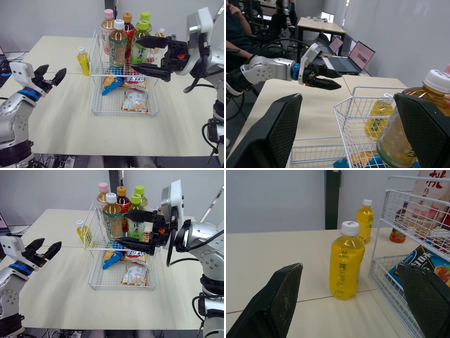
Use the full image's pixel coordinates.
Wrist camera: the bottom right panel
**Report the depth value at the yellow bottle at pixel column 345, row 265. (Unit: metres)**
It's about 0.246 m away.

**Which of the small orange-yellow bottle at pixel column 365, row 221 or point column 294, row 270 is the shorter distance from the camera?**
Going with point column 294, row 270.

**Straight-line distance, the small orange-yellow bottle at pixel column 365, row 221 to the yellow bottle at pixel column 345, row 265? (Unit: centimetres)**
I get 27.9 cm.

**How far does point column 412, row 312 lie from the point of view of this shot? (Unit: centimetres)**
About 8.3 cm.

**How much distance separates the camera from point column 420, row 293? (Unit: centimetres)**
It's roughly 7.5 cm from the lens.

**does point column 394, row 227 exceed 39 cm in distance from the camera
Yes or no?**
no

